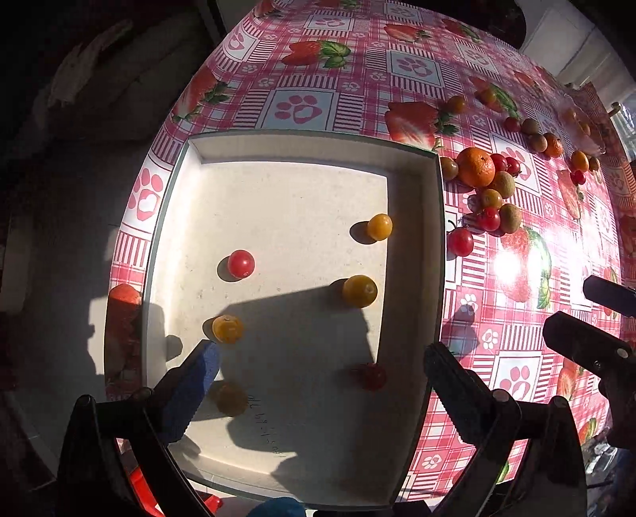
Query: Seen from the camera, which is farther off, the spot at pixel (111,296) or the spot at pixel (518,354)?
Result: The spot at pixel (518,354)
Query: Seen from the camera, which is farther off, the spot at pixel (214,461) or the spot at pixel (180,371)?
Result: The spot at pixel (214,461)
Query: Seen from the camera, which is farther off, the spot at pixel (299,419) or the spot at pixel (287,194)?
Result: The spot at pixel (287,194)
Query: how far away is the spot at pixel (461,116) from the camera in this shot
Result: 20.9 centimetres
